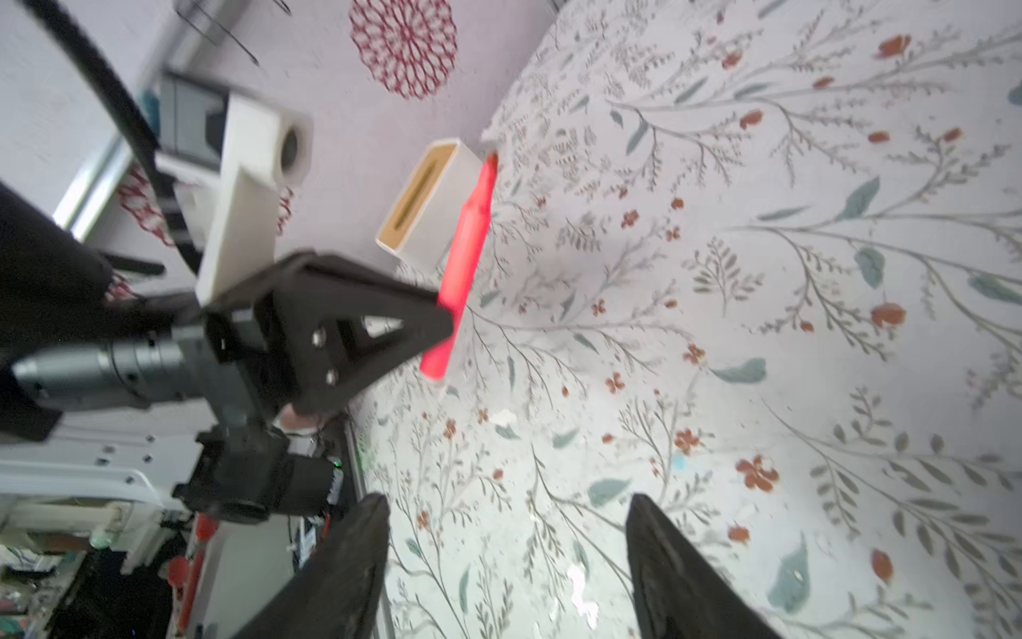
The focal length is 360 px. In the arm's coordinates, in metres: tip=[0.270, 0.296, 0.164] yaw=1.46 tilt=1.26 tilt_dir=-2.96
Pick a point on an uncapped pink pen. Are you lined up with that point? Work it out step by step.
Uncapped pink pen: pixel (469, 236)
Going straight down, the gripper lands at: (697, 561)
Offset right in the image ≈ -0.017 m
Offset up in the image ≈ 0.114 m
Image right, in the arm's axes = (cos(yaw), sin(yaw)) = (cos(1.46), sin(1.46)) = (0.111, 0.994)
Image up, in the arm's axes = (-sin(yaw), cos(yaw)) = (-0.994, 0.111)
Move = offset right × image right + offset up × image up = -0.017 × (0.111, 0.994) + 0.114 × (-0.994, 0.111) = (-0.115, -0.004) m
Goal = tip + move = (0.270, 0.296) + (-0.115, -0.004) = (0.155, 0.292) m
Distance to move = √((-0.115)² + (-0.004)²) = 0.115 m
Lined up (within 0.02 m)? 0.115 ≥ 0.02, so no
